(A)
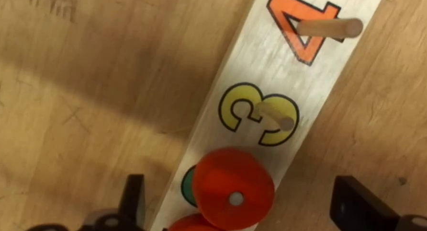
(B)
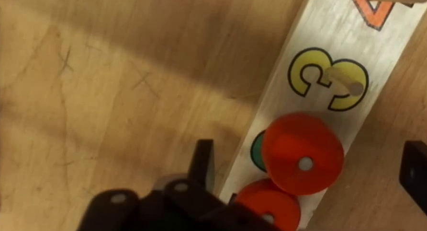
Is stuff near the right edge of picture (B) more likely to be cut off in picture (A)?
No.
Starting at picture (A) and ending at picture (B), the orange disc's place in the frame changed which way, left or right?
Right.
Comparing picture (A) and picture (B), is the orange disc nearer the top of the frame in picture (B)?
Yes.
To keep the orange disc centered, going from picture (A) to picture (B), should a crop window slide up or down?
Up.
